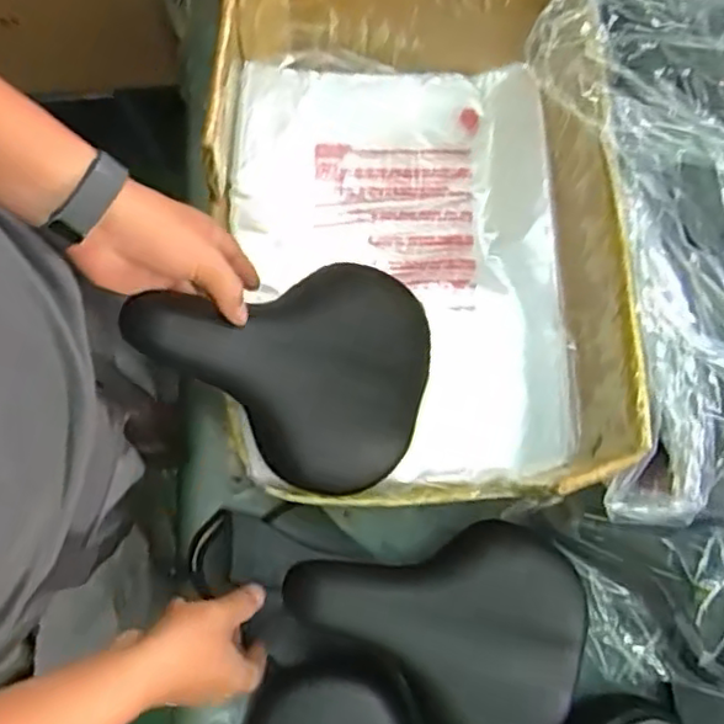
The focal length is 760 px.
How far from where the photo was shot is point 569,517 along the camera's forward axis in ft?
2.21

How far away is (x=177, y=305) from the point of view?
21.75 inches

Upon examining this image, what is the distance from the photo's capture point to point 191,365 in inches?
22.29

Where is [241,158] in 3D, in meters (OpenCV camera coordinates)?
(-0.115, -0.195, 0.715)

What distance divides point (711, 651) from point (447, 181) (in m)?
0.47

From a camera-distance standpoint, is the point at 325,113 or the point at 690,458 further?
the point at 325,113

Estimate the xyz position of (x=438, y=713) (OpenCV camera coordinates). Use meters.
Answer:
(0.063, 0.286, 0.632)

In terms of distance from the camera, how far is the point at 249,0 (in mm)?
599

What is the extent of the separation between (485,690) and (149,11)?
85.6cm

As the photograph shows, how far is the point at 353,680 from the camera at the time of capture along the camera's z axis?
24.97 inches

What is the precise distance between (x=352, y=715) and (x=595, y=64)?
546mm

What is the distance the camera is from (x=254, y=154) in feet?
2.35

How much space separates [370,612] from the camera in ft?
2.05

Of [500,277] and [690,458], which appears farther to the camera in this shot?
[500,277]

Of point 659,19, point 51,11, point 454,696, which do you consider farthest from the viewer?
point 51,11

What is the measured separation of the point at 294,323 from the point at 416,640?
0.904ft

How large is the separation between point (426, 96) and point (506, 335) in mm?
249

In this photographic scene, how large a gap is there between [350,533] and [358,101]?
41.8 cm

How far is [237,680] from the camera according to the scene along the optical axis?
58.9 centimetres

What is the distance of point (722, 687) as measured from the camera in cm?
64.0

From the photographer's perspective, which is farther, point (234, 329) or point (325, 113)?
point (325, 113)

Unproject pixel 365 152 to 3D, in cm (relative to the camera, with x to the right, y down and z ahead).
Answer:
(0.3, -20.6, 73.7)

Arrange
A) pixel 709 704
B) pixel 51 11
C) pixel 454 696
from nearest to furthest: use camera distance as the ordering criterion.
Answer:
pixel 454 696 < pixel 709 704 < pixel 51 11
